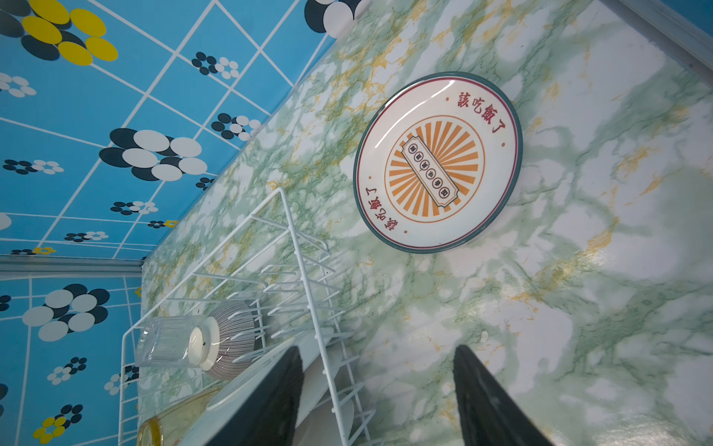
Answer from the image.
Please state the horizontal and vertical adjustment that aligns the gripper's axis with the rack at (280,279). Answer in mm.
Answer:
The gripper should go 157 millimeters left and 189 millimeters down.
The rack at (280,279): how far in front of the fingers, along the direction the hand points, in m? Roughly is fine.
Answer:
Looks like 0.27 meters.
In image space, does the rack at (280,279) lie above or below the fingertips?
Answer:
In the 2D image, the rack at (280,279) is above the fingertips.
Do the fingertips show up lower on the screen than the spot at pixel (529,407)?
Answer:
No.
